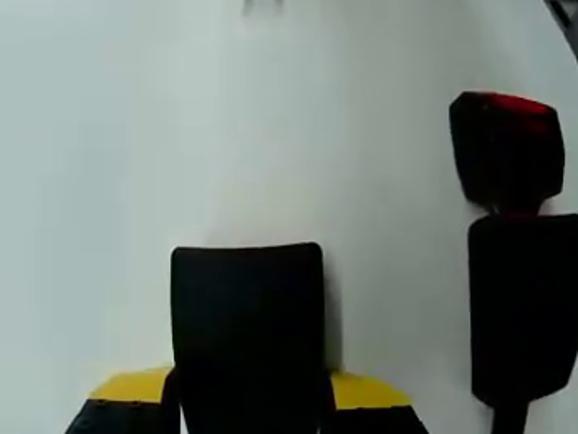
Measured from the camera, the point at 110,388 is 8.1 cm away.
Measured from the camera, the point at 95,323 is 13.5 cm away.
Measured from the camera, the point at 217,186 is 14.8 cm away.
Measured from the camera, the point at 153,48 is 16.5 cm away.
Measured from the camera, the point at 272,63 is 16.1 cm away.
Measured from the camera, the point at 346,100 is 15.6 cm away.
